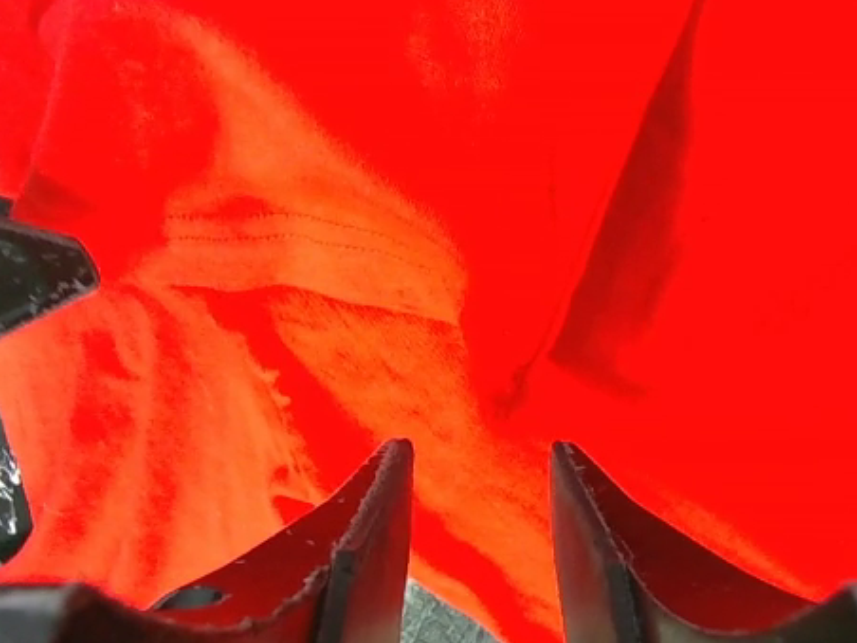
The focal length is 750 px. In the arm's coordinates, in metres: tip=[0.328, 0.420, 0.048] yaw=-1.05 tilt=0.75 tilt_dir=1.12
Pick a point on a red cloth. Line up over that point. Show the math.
Red cloth: pixel (692, 188)
Going straight down, the gripper lands at: (539, 409)
Gap right in the picture: about 0.033 m
Gap up in the picture: about 0.051 m
Picture right, in the arm's axes = (cos(yaw), sin(yaw)) = (cos(-1.05), sin(-1.05)) = (0.498, -0.867)
Picture up, in the arm's axes = (-sin(yaw), cos(yaw)) = (0.867, 0.498)
Move = gap right * picture right + gap up * picture up = 0.033 * (0.498, -0.867) + 0.051 * (0.867, 0.498) = (0.061, -0.003) m
New position = tip + move = (0.328, 0.420) + (0.061, -0.003) = (0.389, 0.417) m
Distance to move = sqrt(0.061^2 + (-0.003)^2) = 0.061 m
Lined up already (within 0.02 m)? 0.061 >= 0.02, so no
